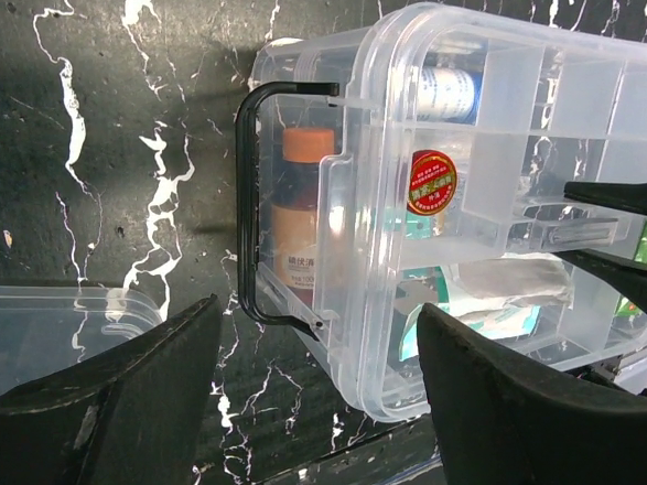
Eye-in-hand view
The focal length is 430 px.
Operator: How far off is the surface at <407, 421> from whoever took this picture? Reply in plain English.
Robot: Approximately 42 cm.
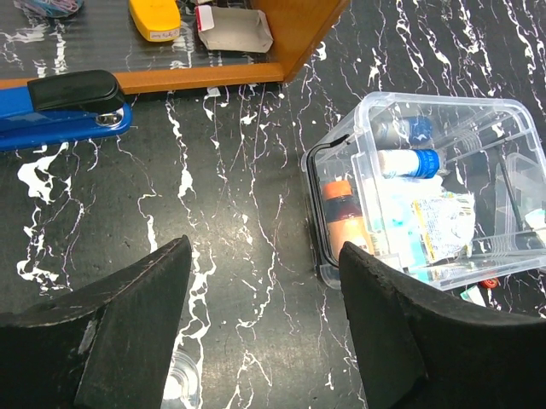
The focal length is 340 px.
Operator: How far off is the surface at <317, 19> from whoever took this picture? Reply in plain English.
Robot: Approximately 30 cm.
